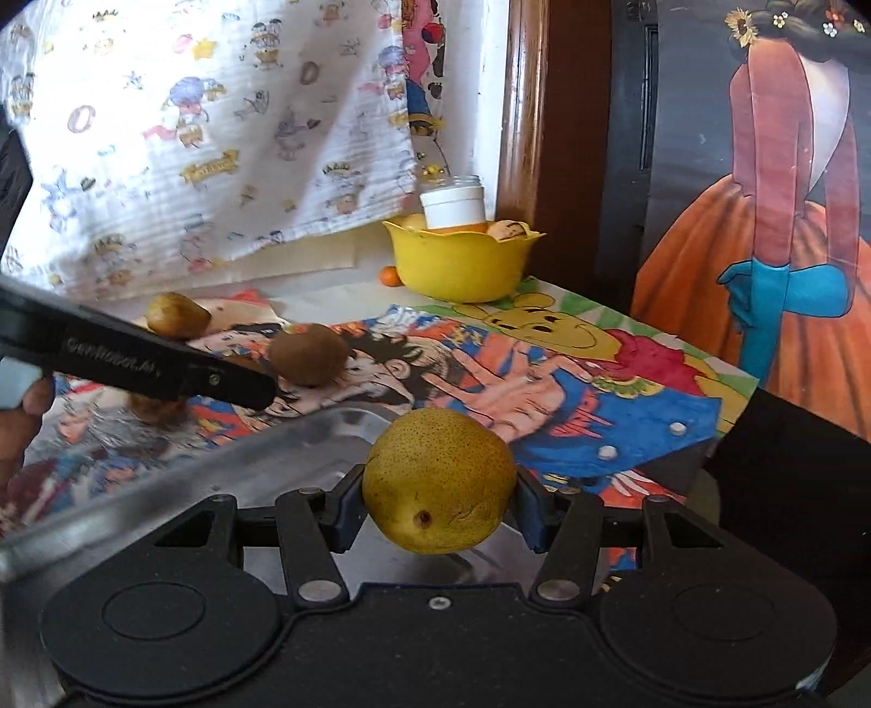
the yellow fruit at pixel (440, 477), width
Roughly is fine. Reply in plain English.

The yellow fruit at pixel (440, 477) is approximately 4 centimetres in width.

Work out whether the metal tray at pixel (310, 451) or the yellow fruit at pixel (440, 477) is the more distant one. Reply in plain English.

Measured from the camera, the farther of the metal tray at pixel (310, 451) and the yellow fruit at pixel (440, 477) is the metal tray.

If I drew a straight line from the yellow bowl at pixel (461, 266) to the metal tray at pixel (310, 451), how long would it be? Roughly is fine. Reply in plain English.

The estimated distance from the metal tray at pixel (310, 451) to the yellow bowl at pixel (461, 266) is 31 centimetres.

